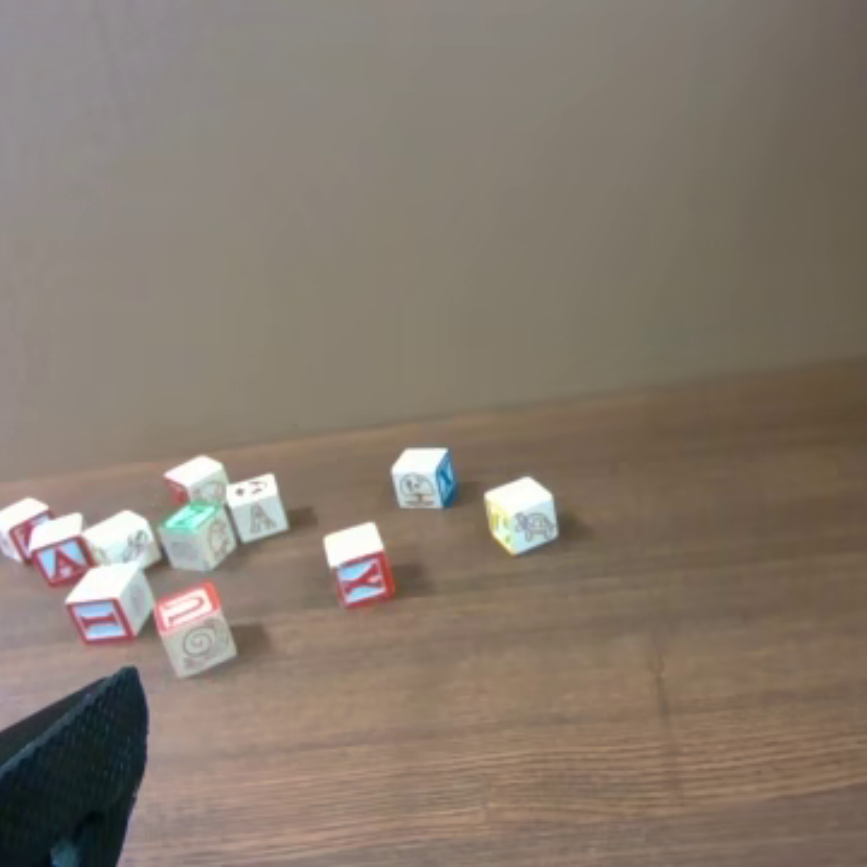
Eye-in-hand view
remaining fingertip advance to the pale cube seen at [254, 502]?
A. 36.0 centimeters
B. 76.0 centimeters
=> A
How far forward until the jaws are level with the top cube seen at [425, 466]?
A. 37.9 centimeters
B. 21.2 centimeters
=> A
Which way is the pale cube seen at [254, 502], left or right of the gripper jaws?
A. right
B. left
=> B
Lateral shift needed to align the end effector with the top cube seen at [425, 466]?
A. 6.6 centimeters to the right
B. 6.6 centimeters to the left
=> B
